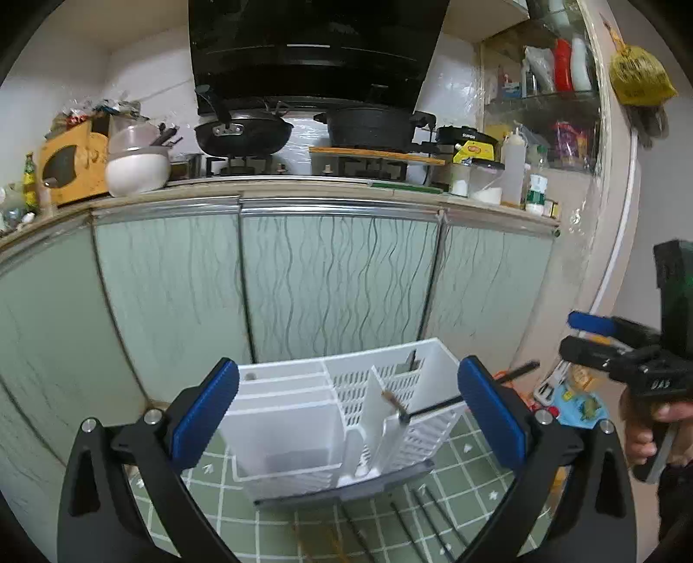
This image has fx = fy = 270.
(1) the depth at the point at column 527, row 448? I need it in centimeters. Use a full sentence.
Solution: The point at column 527, row 448 appears at a camera distance of 5.3 cm.
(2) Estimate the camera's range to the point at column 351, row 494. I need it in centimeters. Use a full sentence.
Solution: The camera sees the point at column 351, row 494 at a depth of 24.1 cm.
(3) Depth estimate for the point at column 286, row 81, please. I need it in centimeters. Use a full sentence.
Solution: The point at column 286, row 81 appears at a camera distance of 77.8 cm.
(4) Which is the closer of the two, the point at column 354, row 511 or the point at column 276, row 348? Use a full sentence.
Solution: Of the point at column 276, row 348 and the point at column 354, row 511, the one nearer the lens is the point at column 354, row 511.
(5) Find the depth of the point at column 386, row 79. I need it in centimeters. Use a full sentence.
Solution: The range from the camera to the point at column 386, row 79 is 77.7 cm.
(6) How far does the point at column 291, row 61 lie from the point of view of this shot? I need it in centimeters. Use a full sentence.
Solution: The depth of the point at column 291, row 61 is 69.5 cm.
